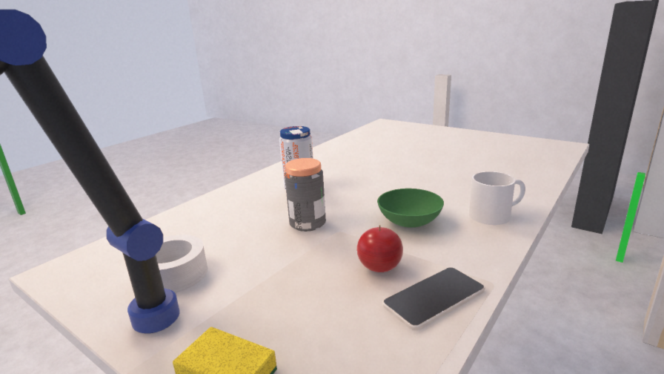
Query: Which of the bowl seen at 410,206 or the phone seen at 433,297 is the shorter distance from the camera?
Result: It looks like the phone is nearer.
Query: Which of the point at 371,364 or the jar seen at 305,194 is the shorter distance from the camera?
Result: It looks like the point at 371,364 is nearer.
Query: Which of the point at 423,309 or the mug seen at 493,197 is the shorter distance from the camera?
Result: It looks like the point at 423,309 is nearer.
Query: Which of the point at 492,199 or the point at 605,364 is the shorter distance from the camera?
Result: It looks like the point at 492,199 is nearer.
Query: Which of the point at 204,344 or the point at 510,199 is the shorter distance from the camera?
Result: It looks like the point at 204,344 is nearer.
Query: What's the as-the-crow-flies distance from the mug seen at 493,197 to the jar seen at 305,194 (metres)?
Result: roughly 0.371 metres
